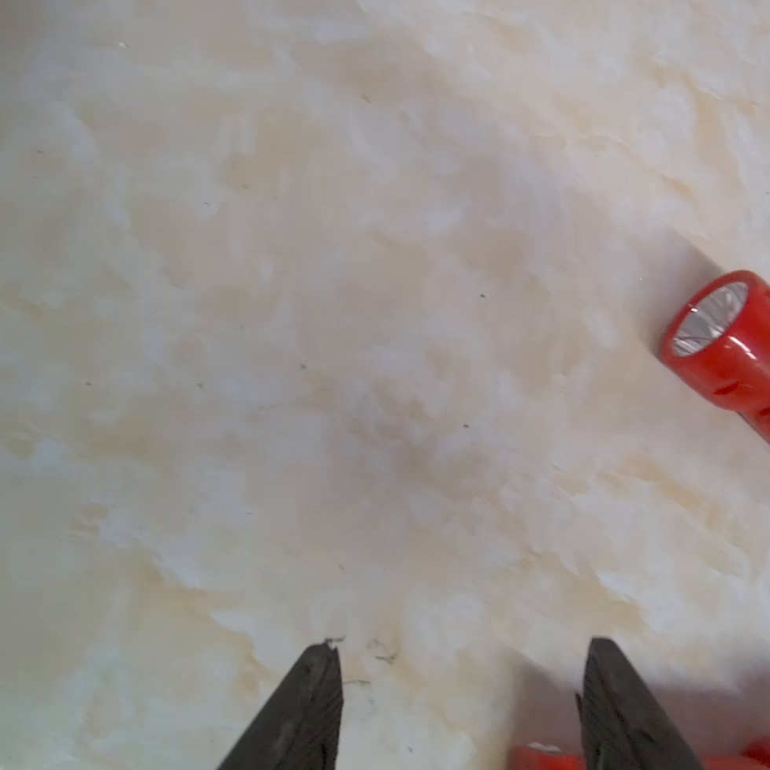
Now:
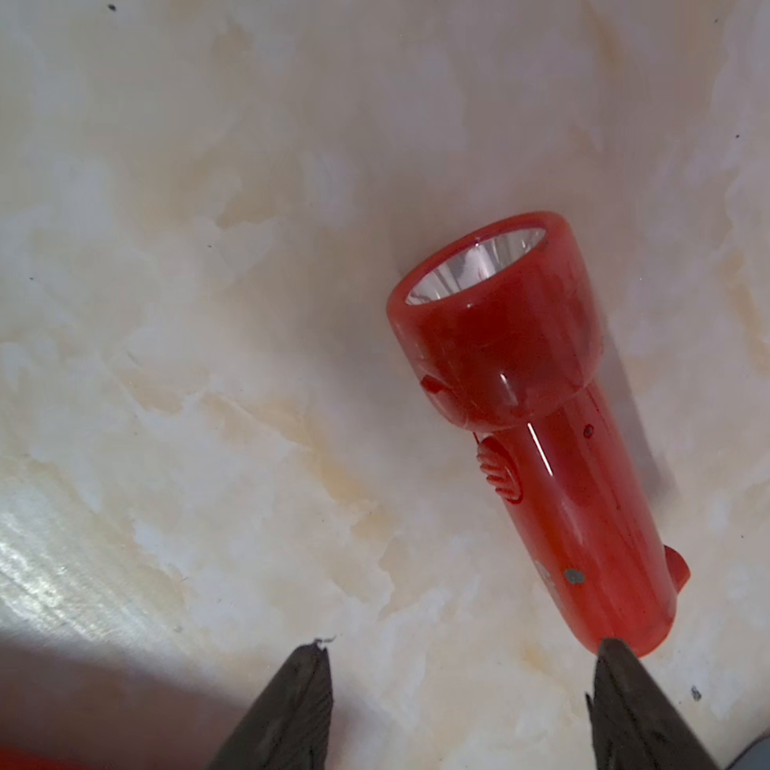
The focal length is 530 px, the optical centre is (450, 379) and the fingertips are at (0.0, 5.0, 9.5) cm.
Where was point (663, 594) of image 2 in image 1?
out of view
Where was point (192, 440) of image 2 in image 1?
[602, 504]
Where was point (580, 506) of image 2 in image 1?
out of view
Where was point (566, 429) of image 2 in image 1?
out of view
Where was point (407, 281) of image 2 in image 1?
[664, 351]
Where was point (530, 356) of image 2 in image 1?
out of view
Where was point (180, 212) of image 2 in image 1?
[545, 376]
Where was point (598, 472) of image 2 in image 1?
out of view
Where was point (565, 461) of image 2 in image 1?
out of view
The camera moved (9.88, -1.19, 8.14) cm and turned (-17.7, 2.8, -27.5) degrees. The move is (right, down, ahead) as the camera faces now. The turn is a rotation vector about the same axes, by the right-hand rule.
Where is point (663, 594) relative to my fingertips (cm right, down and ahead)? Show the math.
In image 1: out of view, so can't triangulate
Depth ≈ 15.4 cm
Right of the camera ≈ 6.2 cm
Down from the camera ≈ 5.9 cm
From the fingertips = (right, down, depth) - fingertips = (6.2, 5.9, 15.4) - (0.0, 5.0, 9.5) = (6.2, 0.9, 5.9) cm
Between the fingers? no
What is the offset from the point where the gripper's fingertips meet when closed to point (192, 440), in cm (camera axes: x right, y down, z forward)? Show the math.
In image 1: (602, 504)
Lens distortion: small
With the camera's turn undone = (602, 504) rotated by (17.7, -2.8, 27.5) degrees = (536, 391)
Shift in x = 536 - 192 = 344 px
Pixels from centre = 536 - 450 = 86 px
Depth = (focal length * move right - pixels from centre * move ahead) / shift = (530 * 9.88 - 86 * 8.14) / 344 = (5236.4 - 700.04) / 344 = 4536.36 / 344 = 13.2 cm
Right of the camera = (x - centre x) * depth / focal length = (192 - 450) * 13.2 / 530 = -6.4 cm
Down from the camera = (y - centre y) * depth / focal length = (440 - 379) * 13.2 / 530 = 1.5 cm
From the fingertips = (right, down, depth) - fingertips = (-6.4, 1.5, 13.2) - (0.0, 5.0, 9.5) = (-6.4, -3.5, 3.7) cm
Between the fingers? no
